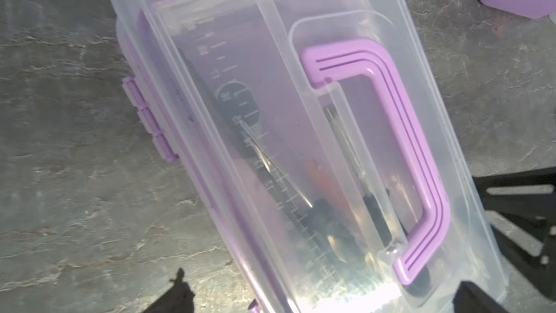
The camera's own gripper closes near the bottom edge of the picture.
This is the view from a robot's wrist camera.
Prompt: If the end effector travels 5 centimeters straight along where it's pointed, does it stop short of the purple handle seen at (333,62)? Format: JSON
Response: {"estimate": true}

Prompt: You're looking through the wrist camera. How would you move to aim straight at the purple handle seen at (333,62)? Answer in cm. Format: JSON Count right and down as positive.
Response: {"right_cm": 0.9, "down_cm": -6.4}

